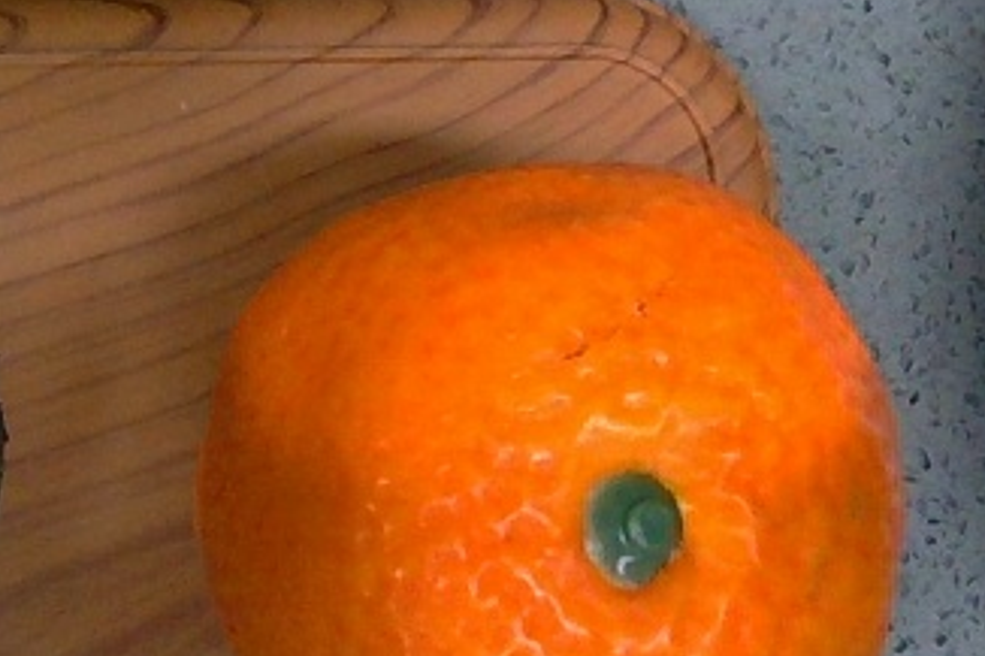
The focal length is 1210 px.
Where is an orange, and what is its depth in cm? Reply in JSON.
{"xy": [548, 482], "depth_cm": 9.8}
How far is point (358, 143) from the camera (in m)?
0.171
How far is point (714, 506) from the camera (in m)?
0.099
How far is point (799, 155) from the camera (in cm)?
19.6
